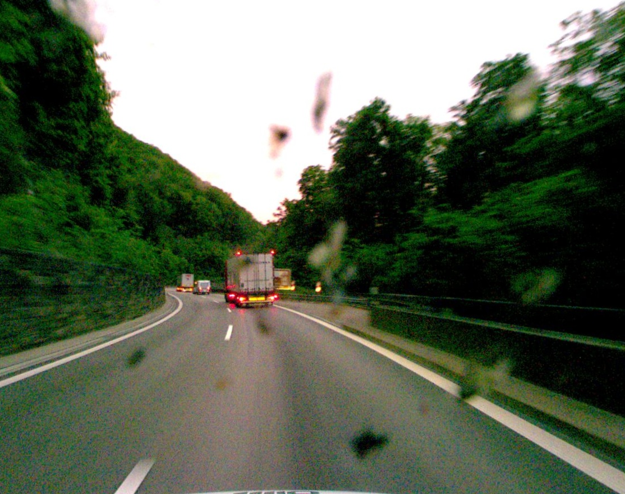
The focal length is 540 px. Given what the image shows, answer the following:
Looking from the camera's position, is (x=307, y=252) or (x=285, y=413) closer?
(x=285, y=413)

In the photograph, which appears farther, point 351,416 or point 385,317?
point 385,317

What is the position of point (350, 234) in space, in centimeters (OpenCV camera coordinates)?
(475, -144, 7004)

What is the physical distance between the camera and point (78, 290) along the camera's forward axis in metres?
17.7

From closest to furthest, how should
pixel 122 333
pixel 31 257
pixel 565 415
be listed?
pixel 565 415 → pixel 31 257 → pixel 122 333

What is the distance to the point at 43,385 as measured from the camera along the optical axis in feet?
28.4

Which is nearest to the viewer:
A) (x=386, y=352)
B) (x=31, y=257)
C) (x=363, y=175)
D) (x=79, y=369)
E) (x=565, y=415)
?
(x=565, y=415)

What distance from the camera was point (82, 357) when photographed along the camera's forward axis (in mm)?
12314

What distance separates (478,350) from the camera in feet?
31.7

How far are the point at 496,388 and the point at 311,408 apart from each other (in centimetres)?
253

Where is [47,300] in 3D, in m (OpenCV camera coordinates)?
(-7.55, 1.50, 14.86)

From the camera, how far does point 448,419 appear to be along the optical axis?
6.10 meters

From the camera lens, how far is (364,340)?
14767 millimetres

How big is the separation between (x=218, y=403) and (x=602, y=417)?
4418 millimetres

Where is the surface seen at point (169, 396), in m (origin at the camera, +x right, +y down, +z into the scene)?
(-2.03, 2.10, 7.48)

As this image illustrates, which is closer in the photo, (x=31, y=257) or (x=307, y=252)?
(x=31, y=257)

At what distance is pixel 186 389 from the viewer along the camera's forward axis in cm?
792

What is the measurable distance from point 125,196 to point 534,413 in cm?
6349

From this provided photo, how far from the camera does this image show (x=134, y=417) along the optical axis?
6.26m

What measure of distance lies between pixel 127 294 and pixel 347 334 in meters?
13.3

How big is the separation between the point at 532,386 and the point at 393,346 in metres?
5.30

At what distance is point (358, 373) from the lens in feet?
30.7

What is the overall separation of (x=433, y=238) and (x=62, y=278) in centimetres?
2117
